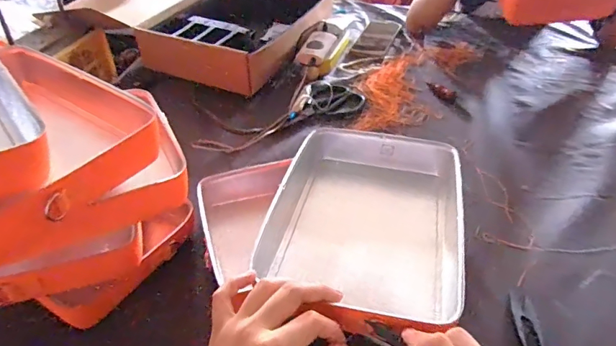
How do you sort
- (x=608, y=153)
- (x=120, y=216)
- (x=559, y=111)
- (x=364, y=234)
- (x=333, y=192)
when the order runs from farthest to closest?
1. (x=559, y=111)
2. (x=608, y=153)
3. (x=333, y=192)
4. (x=364, y=234)
5. (x=120, y=216)

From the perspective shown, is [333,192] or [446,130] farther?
[446,130]

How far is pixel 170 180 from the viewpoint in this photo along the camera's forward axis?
15.91 inches

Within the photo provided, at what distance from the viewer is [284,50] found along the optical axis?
790mm

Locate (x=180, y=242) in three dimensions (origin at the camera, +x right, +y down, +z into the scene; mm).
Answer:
(-147, 79, 494)

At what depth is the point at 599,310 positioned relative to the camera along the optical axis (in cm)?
47.9

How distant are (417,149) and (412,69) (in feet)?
1.209

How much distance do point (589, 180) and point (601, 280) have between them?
0.178 meters

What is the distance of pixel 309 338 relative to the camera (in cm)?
31.6

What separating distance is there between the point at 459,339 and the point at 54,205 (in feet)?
1.014

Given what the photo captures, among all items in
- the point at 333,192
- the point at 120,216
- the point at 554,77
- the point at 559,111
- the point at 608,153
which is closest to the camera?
the point at 120,216

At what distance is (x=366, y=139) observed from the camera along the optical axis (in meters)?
0.552

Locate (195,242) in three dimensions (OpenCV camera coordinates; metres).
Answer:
(-0.135, 0.082, 0.511)

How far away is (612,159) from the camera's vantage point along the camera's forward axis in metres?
0.669

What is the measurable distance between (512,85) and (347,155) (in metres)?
0.446

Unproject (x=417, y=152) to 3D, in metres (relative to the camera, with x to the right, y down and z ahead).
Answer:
(0.135, -0.026, 0.548)

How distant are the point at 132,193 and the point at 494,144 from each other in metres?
0.541

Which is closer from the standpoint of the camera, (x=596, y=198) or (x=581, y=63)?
(x=596, y=198)

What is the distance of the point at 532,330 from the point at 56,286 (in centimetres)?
47.0

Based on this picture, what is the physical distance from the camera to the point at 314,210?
1.663 feet

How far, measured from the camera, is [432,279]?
16.93 inches

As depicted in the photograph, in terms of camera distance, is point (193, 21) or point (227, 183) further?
point (193, 21)

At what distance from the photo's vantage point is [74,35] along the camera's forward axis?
0.752m
